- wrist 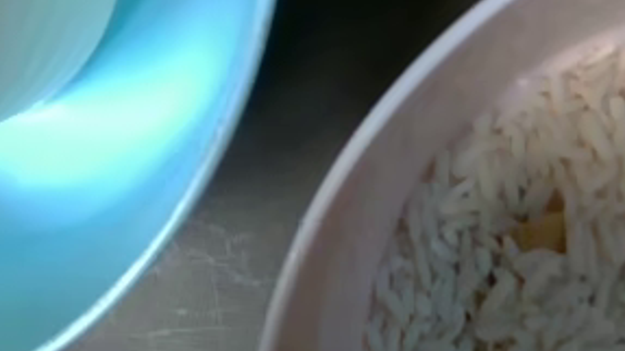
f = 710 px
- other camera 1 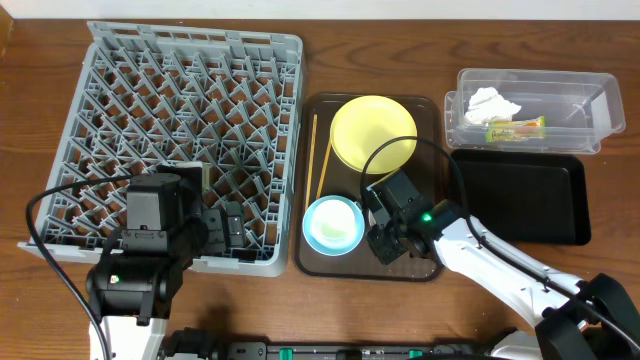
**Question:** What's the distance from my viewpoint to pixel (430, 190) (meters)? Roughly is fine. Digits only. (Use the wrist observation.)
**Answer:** 0.10

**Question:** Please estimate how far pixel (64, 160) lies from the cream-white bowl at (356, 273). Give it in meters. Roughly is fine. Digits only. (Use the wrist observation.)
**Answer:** 0.05

